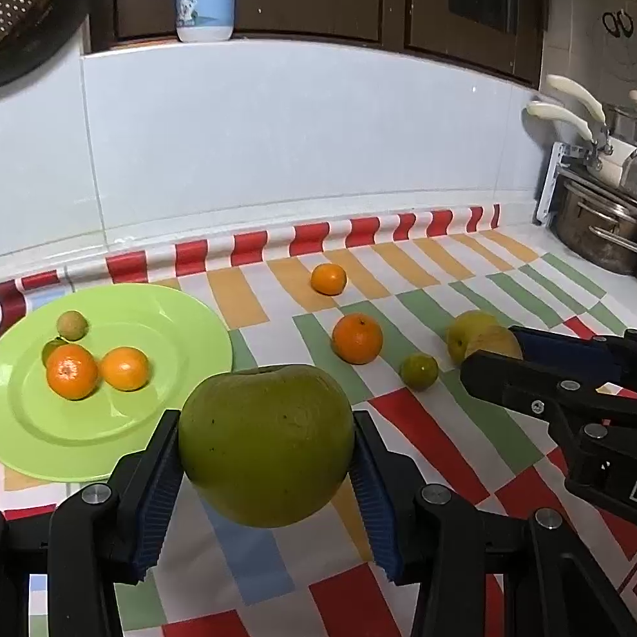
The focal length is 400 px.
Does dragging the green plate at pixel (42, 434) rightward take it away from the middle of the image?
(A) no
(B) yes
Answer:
(A) no
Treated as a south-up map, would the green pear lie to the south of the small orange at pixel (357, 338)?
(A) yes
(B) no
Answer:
(B) no
